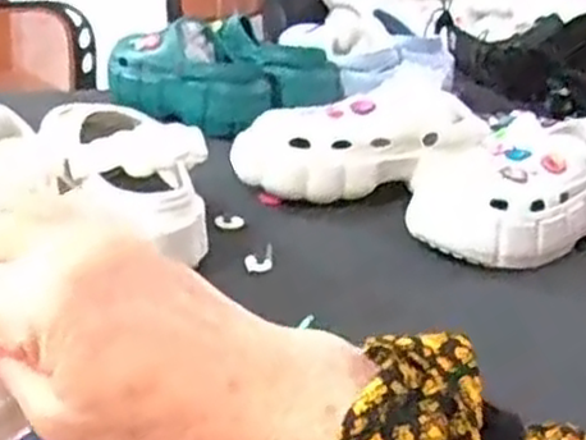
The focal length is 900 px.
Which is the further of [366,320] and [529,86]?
[529,86]

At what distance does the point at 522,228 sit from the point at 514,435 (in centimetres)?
53.0

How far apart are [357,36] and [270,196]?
0.445 meters

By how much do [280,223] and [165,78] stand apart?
1.246 ft

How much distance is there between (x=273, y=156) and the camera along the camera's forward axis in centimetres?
90.9

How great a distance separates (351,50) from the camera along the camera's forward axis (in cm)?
127.3

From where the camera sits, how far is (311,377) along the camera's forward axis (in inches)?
10.65

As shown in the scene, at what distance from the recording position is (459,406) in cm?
26.2

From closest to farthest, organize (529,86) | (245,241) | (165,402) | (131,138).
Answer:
(165,402), (131,138), (245,241), (529,86)

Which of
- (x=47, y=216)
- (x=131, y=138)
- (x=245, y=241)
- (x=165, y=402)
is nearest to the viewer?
(x=165, y=402)

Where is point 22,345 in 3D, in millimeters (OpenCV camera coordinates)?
(-77, 36, 256)

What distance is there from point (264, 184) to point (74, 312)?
67.5 centimetres

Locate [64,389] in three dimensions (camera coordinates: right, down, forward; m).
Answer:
(-0.065, 0.048, 0.253)

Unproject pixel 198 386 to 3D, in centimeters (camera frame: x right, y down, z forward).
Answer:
(-2.7, 4.8, 25.8)

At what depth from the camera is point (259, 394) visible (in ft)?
0.857

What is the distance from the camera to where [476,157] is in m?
0.869

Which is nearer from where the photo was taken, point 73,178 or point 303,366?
point 303,366

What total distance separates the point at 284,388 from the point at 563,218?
2.054ft

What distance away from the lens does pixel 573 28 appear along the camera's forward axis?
149.8 centimetres

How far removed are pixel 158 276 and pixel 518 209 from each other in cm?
57.7

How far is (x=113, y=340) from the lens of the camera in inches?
9.88

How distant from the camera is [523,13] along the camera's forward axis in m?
2.145

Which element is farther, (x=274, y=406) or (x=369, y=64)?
(x=369, y=64)
